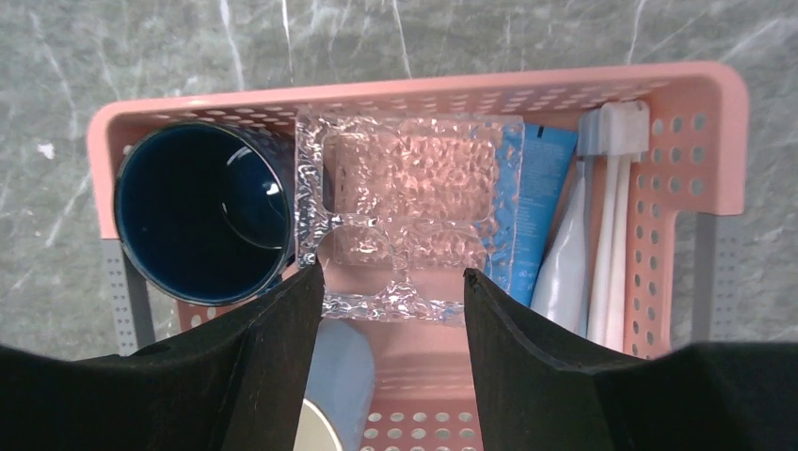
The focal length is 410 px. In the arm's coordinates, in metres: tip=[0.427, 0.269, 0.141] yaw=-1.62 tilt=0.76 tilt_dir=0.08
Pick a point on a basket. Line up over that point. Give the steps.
Basket: pixel (696, 188)
Spot straight below the gripper: (421, 229)
Error right in the picture ≈ 0.134 m
Error up in the picture ≈ 0.031 m
Picture right, in the arm's axes = (cos(yaw), sin(yaw)) = (cos(-1.62), sin(-1.62)) = (-0.049, -0.999)
Picture up, in the arm's axes = (-sin(yaw), cos(yaw)) = (0.999, -0.049)
Move = error right × picture right + error up × picture up = 0.134 × (-0.049, -0.999) + 0.031 × (0.999, -0.049) = (0.024, -0.135) m
Goal = tip + move = (0.427, 0.269) + (0.024, -0.135) = (0.451, 0.134) m
Length of the move = √(0.024² + (-0.135)²) = 0.137 m
Lined up before moving (within 0.02 m)? 0.137 ≥ 0.02, so no
